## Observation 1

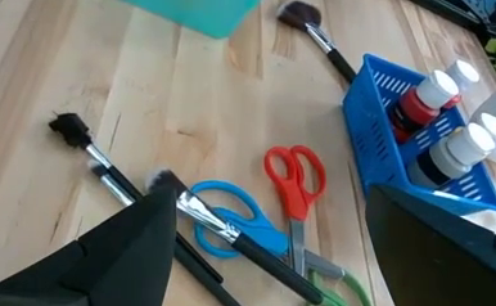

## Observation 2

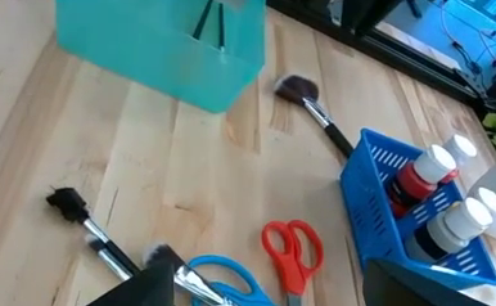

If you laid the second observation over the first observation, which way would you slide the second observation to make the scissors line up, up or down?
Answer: up
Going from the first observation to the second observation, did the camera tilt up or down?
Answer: up
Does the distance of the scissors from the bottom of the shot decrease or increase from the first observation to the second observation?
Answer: decrease
